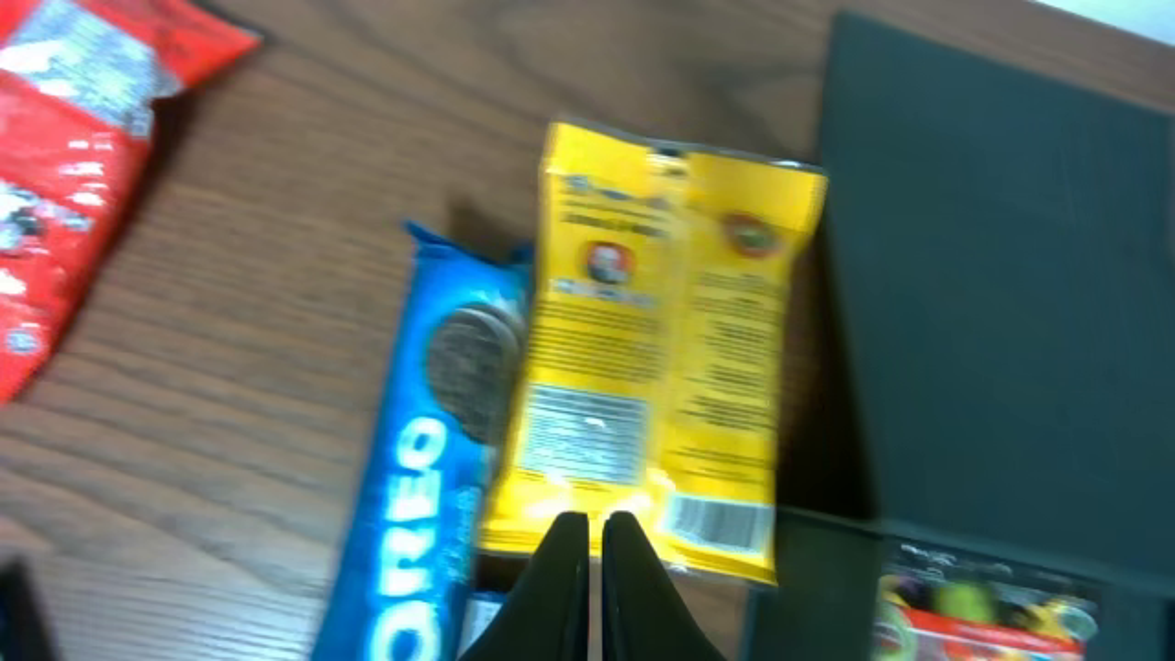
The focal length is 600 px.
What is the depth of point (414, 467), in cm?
19.3
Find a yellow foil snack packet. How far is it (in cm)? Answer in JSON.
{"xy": [680, 221], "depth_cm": 23.6}
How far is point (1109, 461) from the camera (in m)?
0.20
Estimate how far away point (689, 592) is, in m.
0.24
